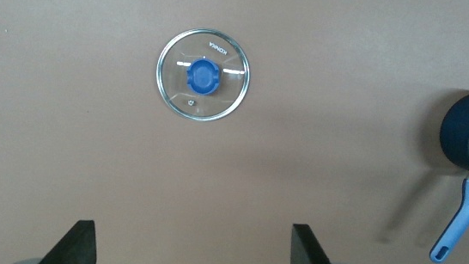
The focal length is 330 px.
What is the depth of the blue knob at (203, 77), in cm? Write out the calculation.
Actual size ~ 6.2 cm
Endpoints: (203, 58), (203, 95)
Apparent size = 95 - 58 = 37 px
Distance = focal length * actual size / apparent size = 330 * 6.2 / 37 = 55.3 cm
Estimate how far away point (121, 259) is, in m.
0.690
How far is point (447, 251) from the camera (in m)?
0.595
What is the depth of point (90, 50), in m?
0.615
